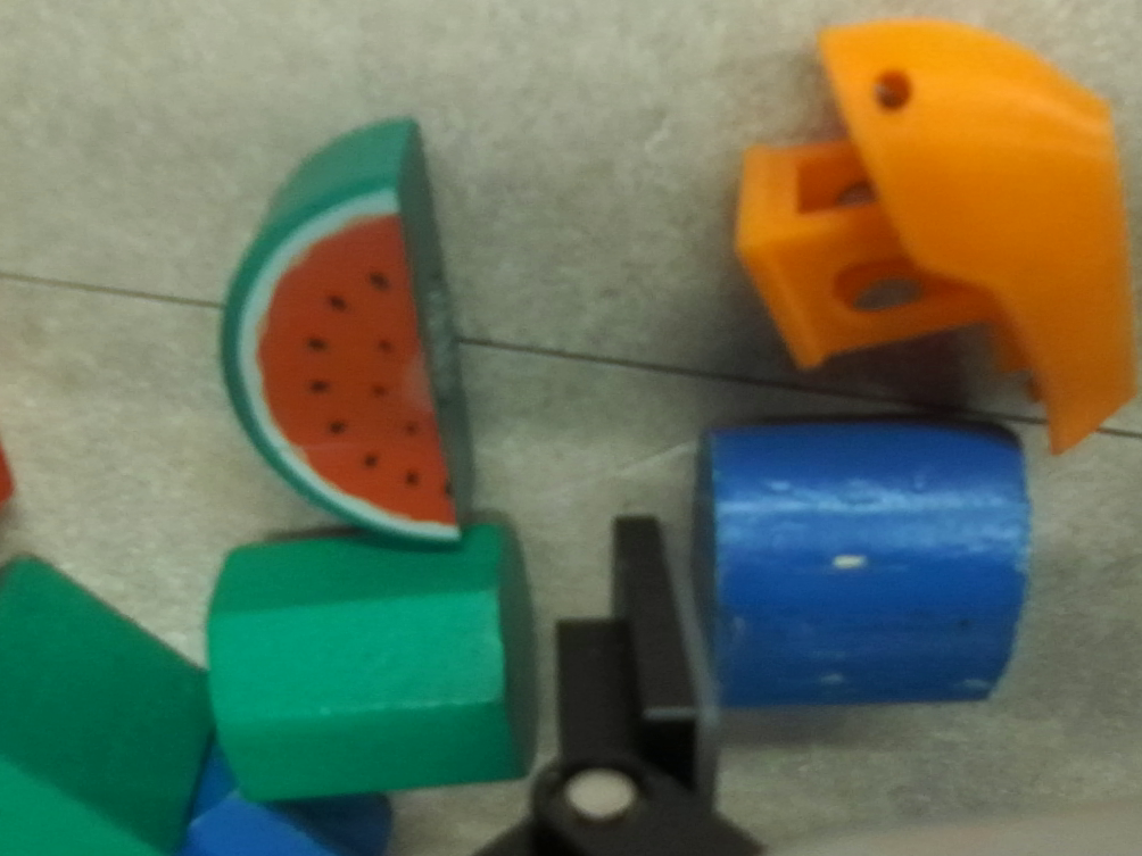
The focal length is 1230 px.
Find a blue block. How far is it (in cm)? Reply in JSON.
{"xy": [859, 513], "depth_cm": 15.5}
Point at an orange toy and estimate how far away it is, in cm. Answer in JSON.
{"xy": [935, 223], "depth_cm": 12.8}
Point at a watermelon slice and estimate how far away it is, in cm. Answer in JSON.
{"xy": [336, 325], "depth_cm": 14.4}
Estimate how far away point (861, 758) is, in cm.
22.6
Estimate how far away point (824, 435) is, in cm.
16.3
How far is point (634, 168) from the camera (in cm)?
15.3
